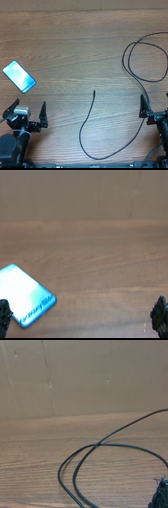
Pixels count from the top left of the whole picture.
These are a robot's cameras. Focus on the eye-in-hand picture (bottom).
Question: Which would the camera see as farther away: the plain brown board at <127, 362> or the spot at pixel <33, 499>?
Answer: plain brown board at <127, 362>

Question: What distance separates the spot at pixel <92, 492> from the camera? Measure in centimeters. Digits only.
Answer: 32.7

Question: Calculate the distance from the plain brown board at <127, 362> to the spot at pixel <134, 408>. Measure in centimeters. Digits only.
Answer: 15.5

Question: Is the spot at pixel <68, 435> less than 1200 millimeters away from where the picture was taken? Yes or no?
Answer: yes

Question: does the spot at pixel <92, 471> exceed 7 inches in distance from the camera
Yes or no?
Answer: yes

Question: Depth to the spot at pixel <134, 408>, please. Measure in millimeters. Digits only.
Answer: 624

